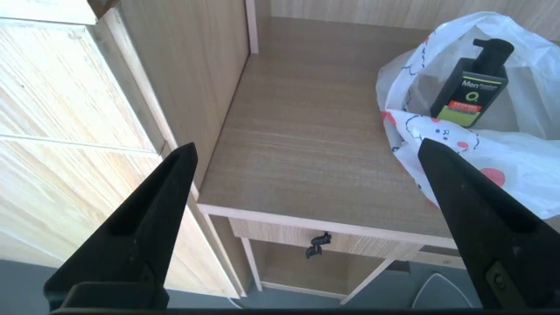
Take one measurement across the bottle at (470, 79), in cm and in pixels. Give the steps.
Physical size ≈ 7.0 cm
Opposite edges: (453, 68), (496, 97)
Size in pixels = √((496 - 453)² + (97 - 68)²) = 52 px
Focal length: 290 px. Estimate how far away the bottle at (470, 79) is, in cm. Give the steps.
Depth = focal length × physical size / size in pixels = 290 × 7.0 / 52 = 39.0 cm
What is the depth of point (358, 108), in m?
0.479
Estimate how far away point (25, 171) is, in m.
0.360
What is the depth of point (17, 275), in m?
1.033
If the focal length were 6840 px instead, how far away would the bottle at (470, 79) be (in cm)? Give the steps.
Depth = focal length × physical size / size in pixels = 6840 × 7.0 / 52 = 920.8 cm
